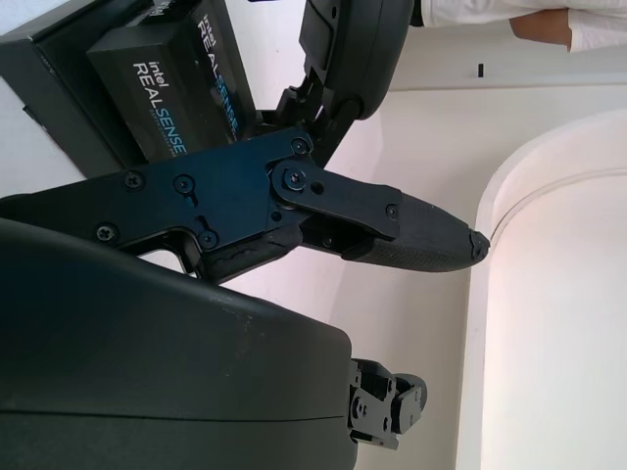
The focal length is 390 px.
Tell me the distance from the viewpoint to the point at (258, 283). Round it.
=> Roughly 0.50 metres.
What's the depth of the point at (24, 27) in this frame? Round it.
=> Roughly 0.19 metres.
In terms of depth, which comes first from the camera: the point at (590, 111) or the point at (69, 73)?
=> The point at (69, 73).
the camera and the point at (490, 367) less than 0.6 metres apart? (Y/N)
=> N.
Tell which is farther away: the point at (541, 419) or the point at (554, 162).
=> The point at (554, 162).
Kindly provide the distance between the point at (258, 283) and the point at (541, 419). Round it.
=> Roughly 0.67 metres.
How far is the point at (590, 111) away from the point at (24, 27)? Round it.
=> Roughly 1.31 metres.
